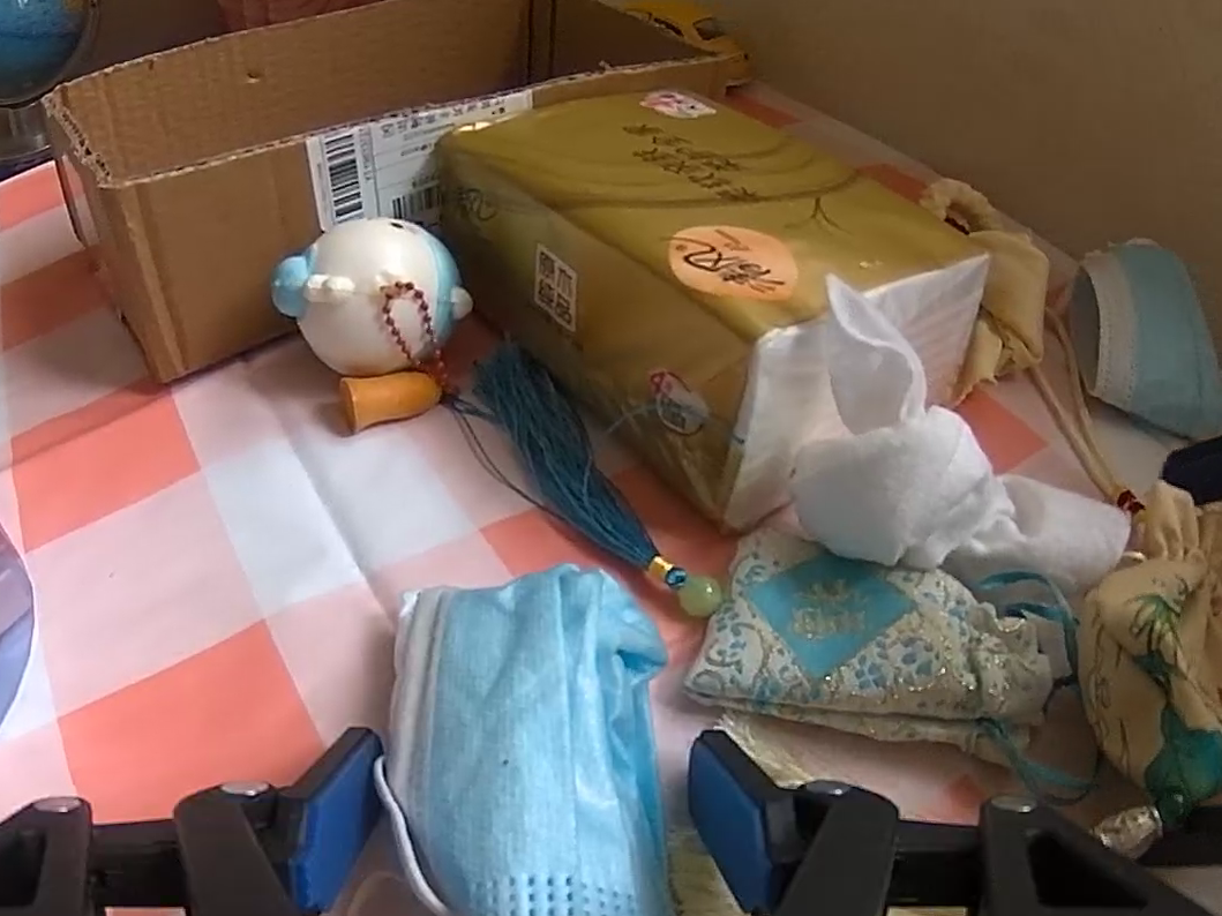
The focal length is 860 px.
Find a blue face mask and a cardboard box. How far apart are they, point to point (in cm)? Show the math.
Blue face mask: at (519, 776), depth ~ 12.7 cm
Cardboard box: at (166, 151), depth ~ 30.4 cm
Offset across the image ~ 24.7 cm
Depth offset = 30.4 - 12.7 = 17.7 cm
Total distance = sqrt(offset across the image**2 + depth offset**2) = sqrt(24.7**2 + 17.7**2) = 30.4 cm
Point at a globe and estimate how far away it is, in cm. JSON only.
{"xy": [13, 16], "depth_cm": 70.1}
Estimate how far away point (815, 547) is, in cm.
18.9
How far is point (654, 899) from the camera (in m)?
0.126
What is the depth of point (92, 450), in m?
0.231
